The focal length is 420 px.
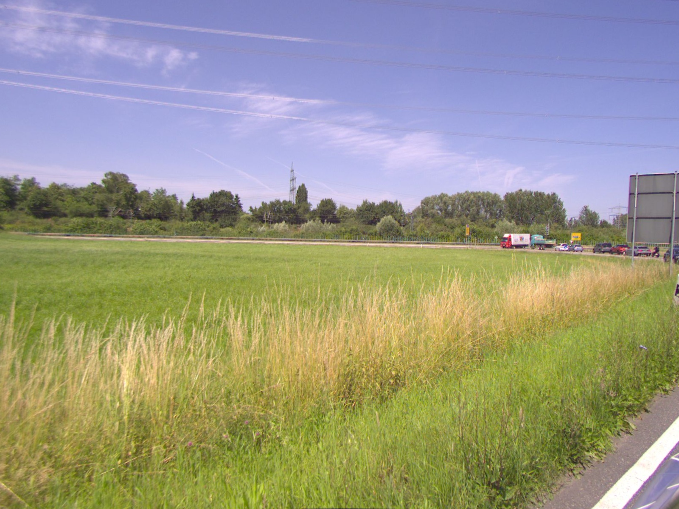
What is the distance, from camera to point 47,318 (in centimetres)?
1285

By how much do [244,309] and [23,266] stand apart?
19425 millimetres

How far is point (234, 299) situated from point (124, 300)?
3956 millimetres

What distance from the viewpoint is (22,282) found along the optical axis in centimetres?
1968

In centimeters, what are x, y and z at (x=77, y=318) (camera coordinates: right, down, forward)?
(-761, 180, 1238)

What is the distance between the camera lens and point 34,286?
17.9 m

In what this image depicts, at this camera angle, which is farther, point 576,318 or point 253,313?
point 253,313

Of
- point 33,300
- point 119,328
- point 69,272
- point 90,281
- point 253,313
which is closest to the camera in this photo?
point 119,328

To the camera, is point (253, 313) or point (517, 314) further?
point (253, 313)

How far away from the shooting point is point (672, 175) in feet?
55.6

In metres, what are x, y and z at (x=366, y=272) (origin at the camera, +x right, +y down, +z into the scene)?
(1.90, 1.17, 29.42)

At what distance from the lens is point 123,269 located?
2758cm

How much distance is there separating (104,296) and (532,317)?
16.7 m

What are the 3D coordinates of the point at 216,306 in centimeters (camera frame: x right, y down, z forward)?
(-457, 186, 1583)

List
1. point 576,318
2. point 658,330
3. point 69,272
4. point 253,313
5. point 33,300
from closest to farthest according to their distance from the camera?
point 658,330 < point 576,318 < point 253,313 < point 33,300 < point 69,272

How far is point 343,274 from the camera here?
28194 mm

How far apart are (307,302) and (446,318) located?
5.68m

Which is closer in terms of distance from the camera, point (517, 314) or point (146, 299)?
point (517, 314)

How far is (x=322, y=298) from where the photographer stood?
57.7 ft

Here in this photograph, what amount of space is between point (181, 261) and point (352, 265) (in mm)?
13083

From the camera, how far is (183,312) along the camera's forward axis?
13829 millimetres

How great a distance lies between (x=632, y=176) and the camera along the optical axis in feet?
58.0

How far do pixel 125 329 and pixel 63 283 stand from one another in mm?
10572
